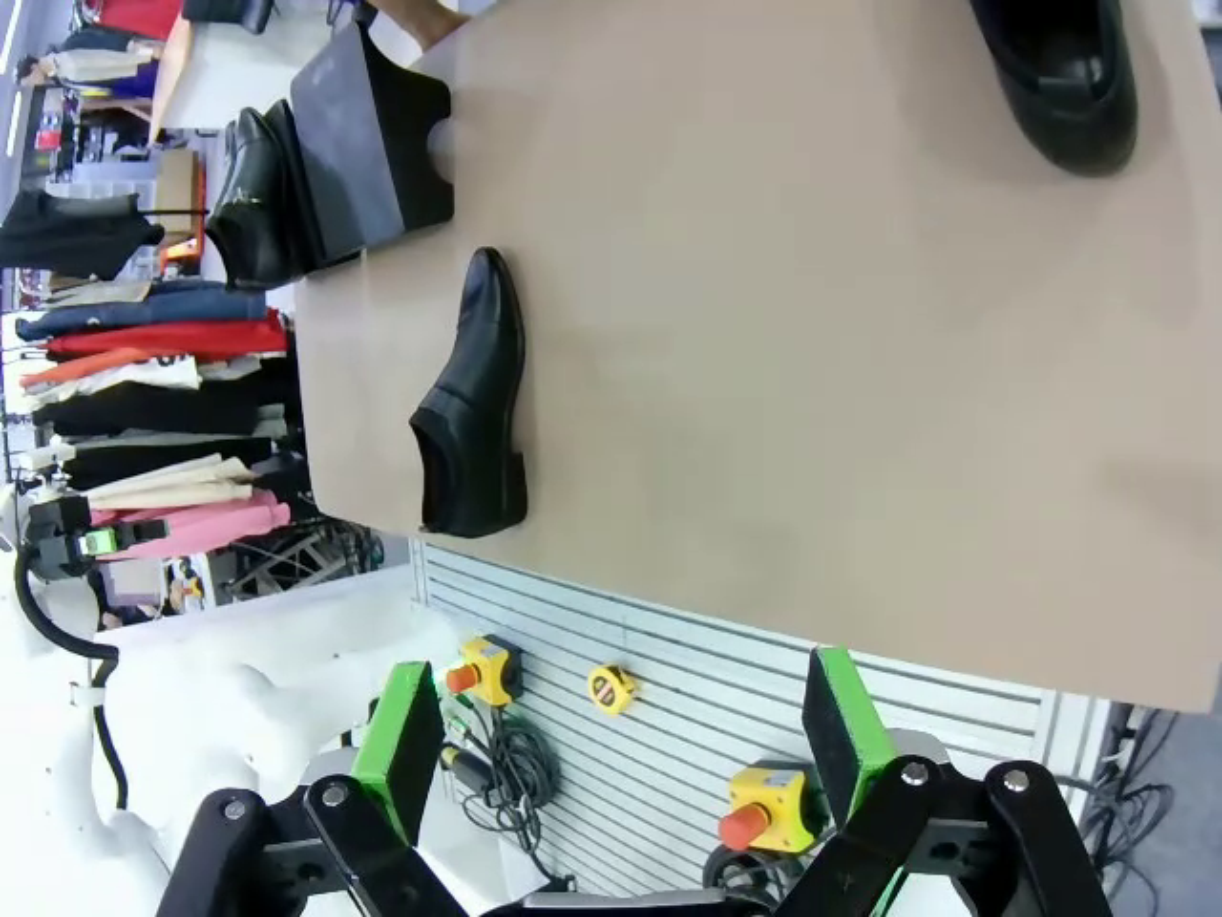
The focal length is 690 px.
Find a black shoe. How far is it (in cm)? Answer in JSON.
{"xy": [464, 415], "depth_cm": 60.9}
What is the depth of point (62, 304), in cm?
137.1
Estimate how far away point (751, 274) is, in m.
0.454
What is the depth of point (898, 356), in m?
0.389
